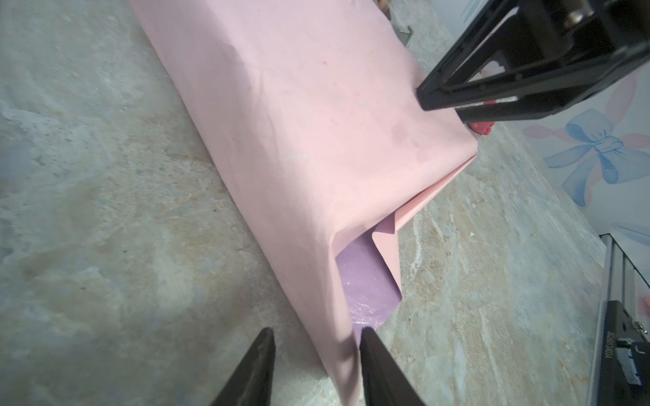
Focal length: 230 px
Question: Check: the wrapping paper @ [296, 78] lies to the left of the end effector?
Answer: yep

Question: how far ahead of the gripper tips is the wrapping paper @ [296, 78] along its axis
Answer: about 4.8 centimetres

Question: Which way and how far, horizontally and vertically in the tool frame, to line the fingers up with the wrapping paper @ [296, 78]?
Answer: 1.0 centimetres to the left; 9.0 centimetres up

